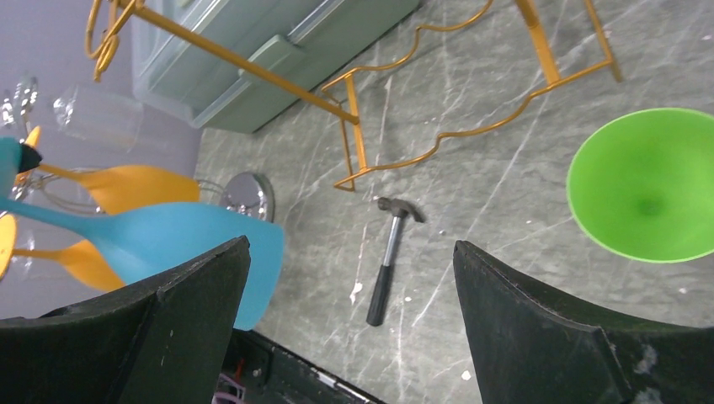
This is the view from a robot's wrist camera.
1. Project the fingertip-to-small hammer at (397, 206) vector onto the approach axis: how long is it?
[A] 62.4 cm
[B] 107.1 cm
[C] 36.3 cm
[D] 21.1 cm
D
2. Sideways adjustment for the small hammer at (397, 206)?
[A] right 4.8 cm
[B] left 4.8 cm
A
